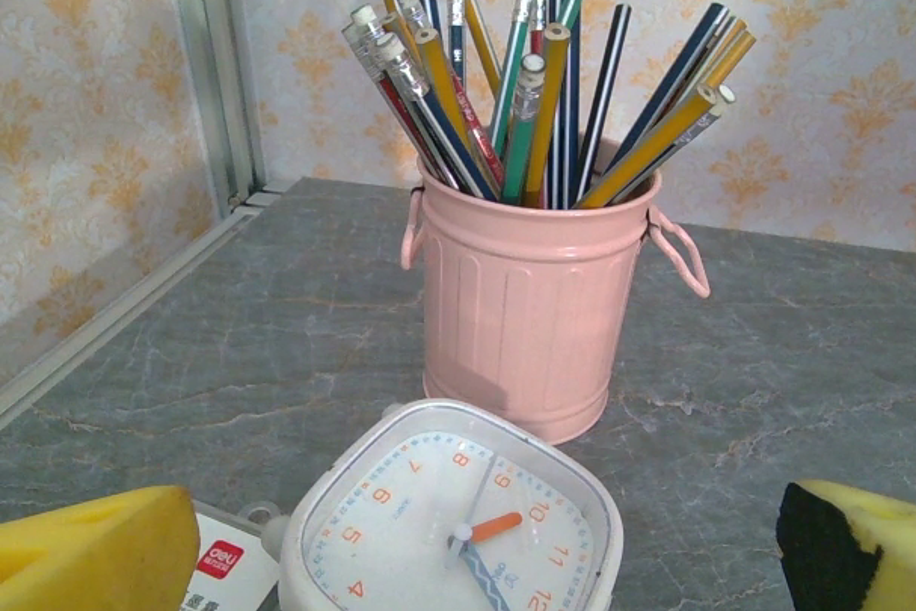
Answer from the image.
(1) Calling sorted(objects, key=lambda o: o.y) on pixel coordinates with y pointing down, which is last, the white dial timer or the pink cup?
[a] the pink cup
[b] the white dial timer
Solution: [b] the white dial timer
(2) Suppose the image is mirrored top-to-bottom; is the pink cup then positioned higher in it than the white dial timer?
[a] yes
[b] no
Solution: [b] no
